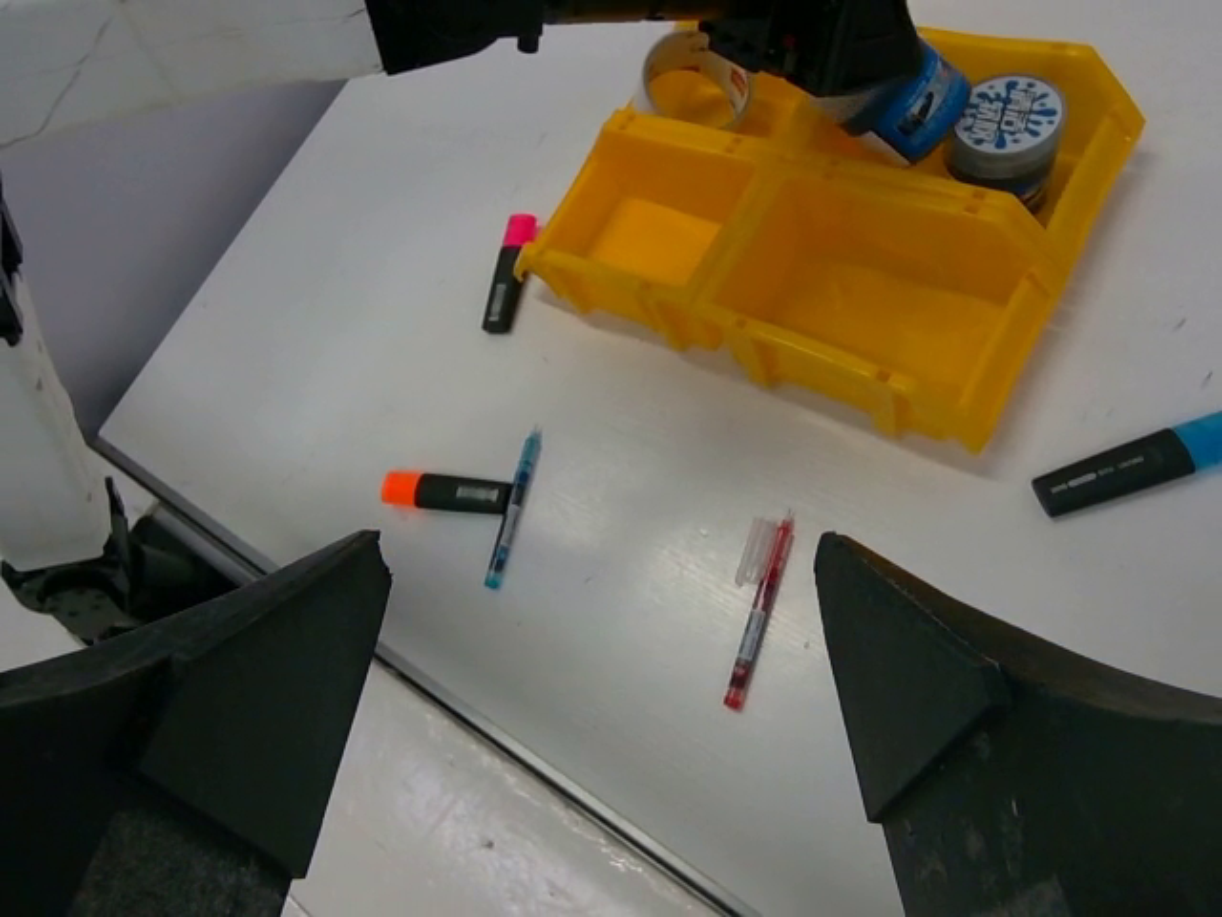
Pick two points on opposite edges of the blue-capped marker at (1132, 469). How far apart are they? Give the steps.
True size ≈ 2.6 cm
Edge pixels: (1125, 444), (1140, 492)
Size in pixels = √((1140 - 1125)² + (492 - 444)²) = 50 px
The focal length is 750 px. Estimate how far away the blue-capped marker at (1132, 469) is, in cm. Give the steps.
Distance = focal length · true size / size in pixels = 750 · 2.6 / 50 = 39.0 cm
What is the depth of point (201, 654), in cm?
8.6
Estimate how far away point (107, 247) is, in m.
0.729
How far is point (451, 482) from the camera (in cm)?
54.5
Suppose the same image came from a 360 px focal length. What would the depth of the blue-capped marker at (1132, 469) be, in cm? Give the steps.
Distance = focal length · true size / size in pixels = 360 · 2.6 / 50 = 18.7 cm
